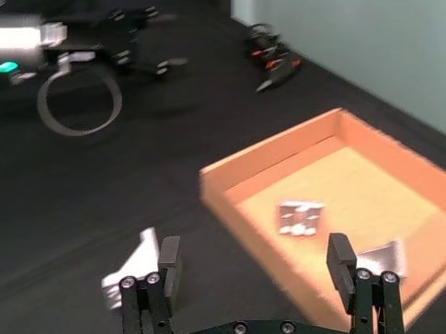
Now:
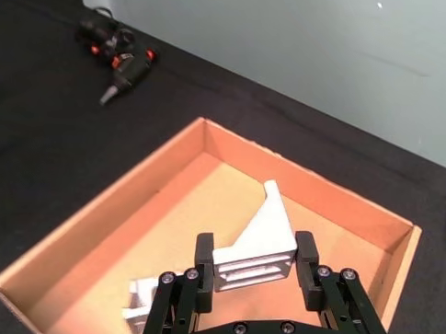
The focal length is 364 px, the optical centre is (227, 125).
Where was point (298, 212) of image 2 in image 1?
[401, 190]
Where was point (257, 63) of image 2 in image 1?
[375, 92]
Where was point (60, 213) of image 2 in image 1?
[229, 152]
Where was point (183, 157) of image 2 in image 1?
[318, 134]
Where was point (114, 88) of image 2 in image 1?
[269, 82]
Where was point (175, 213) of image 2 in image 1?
[308, 168]
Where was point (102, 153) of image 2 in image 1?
[257, 122]
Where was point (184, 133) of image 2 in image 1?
[324, 116]
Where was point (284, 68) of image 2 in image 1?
[400, 100]
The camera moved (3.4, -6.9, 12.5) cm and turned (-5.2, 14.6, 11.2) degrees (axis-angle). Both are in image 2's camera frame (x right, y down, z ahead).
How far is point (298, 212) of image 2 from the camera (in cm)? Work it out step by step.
In image 1: (401, 190)
Lens distortion: small
Without the rotation = (401, 190) rotated by (5.2, -14.6, -11.2) degrees = (302, 129)
Disparity in y = 129 - 212 = -83 px
Pixels from centre = 129 - 125 = 4 px
Depth = (focal length * move down - pixels from centre * move ahead) / disparity = (364 * (-6.9) - 4 * 12.5) / (-83) = (-2511.6 - 50) / (-83) = -2561.6 / (-83) = 30.9 cm
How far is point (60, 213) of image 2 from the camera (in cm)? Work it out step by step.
In image 1: (229, 152)
Lens distortion: small
Without the rotation = (229, 152) rotated by (5.2, -14.6, -11.2) degrees = (137, 128)
Disparity in y = 128 - 213 = -85 px
Pixels from centre = 128 - 125 = 3 px
Depth = (focal length * move down - pixels from centre * move ahead) / disparity = (364 * (-6.9) - 3 * 12.5) / (-85) = (-2511.6 - 37.5) / (-85) = -2549.1 / (-85) = 30.0 cm
